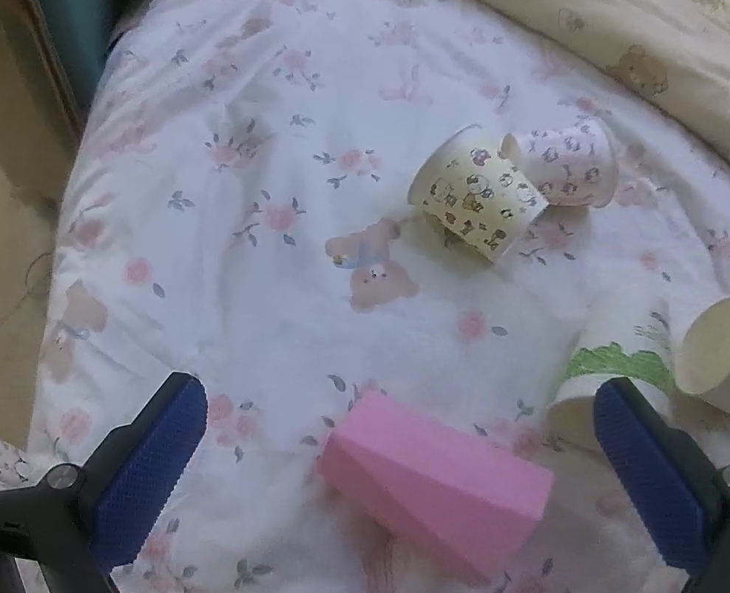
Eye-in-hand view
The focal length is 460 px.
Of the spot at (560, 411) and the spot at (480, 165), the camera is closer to the spot at (560, 411).
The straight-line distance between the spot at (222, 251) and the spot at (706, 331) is 32.3 cm.
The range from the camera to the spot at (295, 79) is 36.4 cm.
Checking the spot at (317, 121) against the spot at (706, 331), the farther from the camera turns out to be the spot at (317, 121).
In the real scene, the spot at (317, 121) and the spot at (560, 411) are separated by 27.6 cm, point to point.
